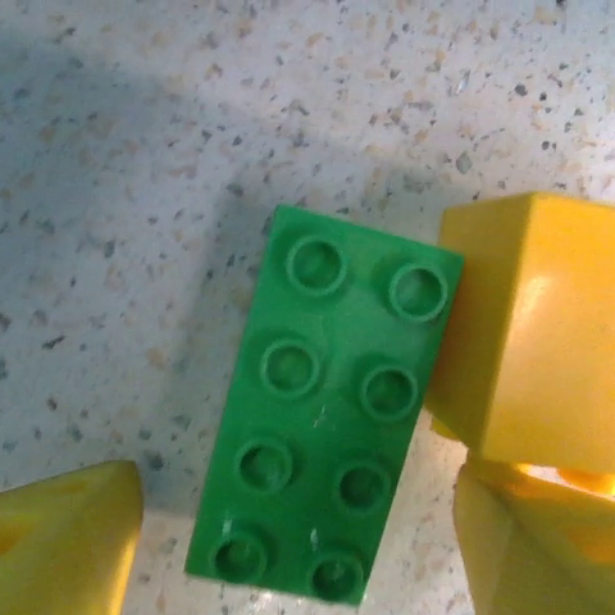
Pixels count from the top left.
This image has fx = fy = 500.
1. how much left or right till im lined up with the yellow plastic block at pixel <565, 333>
Right 4 centimetres.
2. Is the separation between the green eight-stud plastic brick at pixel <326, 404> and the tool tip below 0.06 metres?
Yes.
